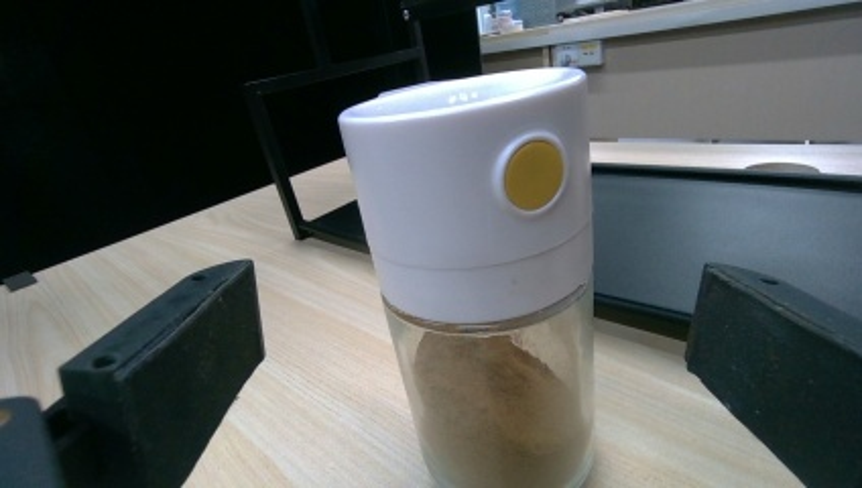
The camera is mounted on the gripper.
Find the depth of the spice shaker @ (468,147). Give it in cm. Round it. Approx. 9 centimeters.
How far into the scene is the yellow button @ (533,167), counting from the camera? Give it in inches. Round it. Approx. 4 inches.
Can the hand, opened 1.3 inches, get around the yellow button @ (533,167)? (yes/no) Yes.
